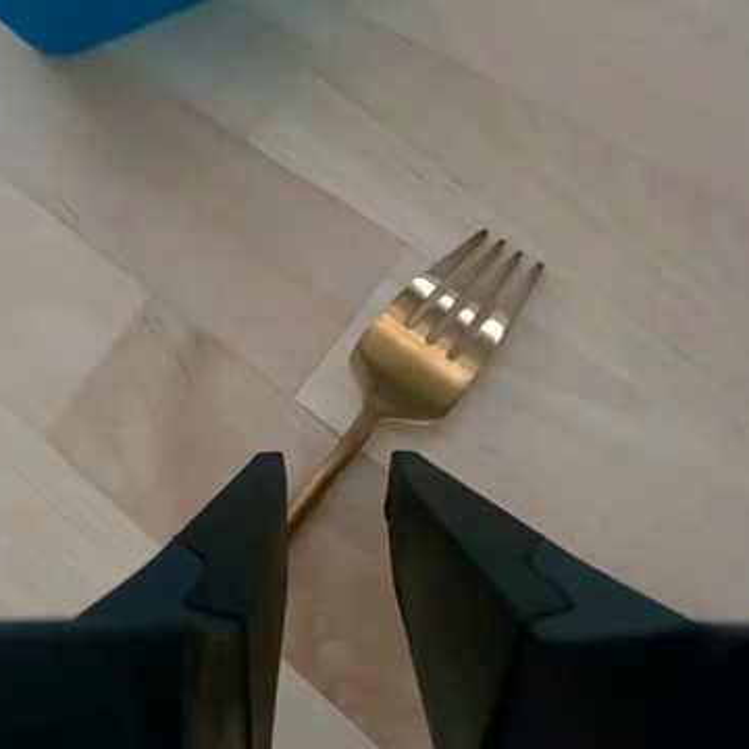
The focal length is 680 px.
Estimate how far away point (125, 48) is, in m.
0.199
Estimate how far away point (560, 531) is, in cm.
14.3
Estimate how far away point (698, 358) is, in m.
0.144
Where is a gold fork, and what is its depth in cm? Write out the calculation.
Position in the image: (433, 336)
Endpoints: (352, 354), (439, 417)
Apparent size = sqrt((439 - 352)^2 + (417 - 354)^2) = 107 px
Real size: about 2.4 cm
Depth = focal length * real size / apparent size = 680 * 2.4 / 107 = 15.3 cm
